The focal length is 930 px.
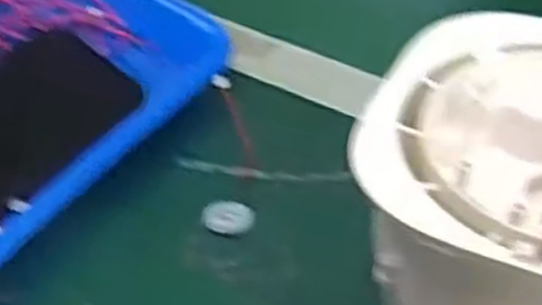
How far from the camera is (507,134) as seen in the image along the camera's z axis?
0.34m

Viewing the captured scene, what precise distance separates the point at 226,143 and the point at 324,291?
9.9 centimetres

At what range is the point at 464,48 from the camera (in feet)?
1.19

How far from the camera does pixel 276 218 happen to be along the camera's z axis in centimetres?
42.3

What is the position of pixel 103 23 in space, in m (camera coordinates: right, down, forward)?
(-0.089, -0.069, 0.501)

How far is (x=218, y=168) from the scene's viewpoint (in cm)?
44.7

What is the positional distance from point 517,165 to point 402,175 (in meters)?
0.06

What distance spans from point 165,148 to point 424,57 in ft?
0.48

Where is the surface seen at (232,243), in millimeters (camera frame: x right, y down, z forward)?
(-17, 40, 412)

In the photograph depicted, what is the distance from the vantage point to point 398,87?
34.1 cm

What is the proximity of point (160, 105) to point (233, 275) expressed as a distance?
0.325 ft

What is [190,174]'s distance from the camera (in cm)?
44.1

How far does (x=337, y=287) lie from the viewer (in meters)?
0.39

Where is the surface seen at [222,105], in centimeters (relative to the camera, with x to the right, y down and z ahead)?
(-2.4, -2.3, 46.0)

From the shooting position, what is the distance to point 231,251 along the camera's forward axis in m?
0.41

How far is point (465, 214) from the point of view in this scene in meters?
0.30

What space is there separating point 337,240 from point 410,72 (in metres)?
0.10

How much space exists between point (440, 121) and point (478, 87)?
0.74 inches
